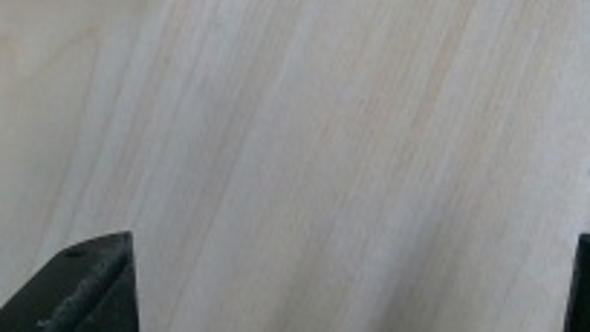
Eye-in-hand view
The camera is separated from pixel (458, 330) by 141 mm.
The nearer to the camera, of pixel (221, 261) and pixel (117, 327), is pixel (117, 327).
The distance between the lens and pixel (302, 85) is 158 mm.
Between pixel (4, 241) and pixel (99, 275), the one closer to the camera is pixel (99, 275).
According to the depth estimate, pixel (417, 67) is 157 mm from the camera.
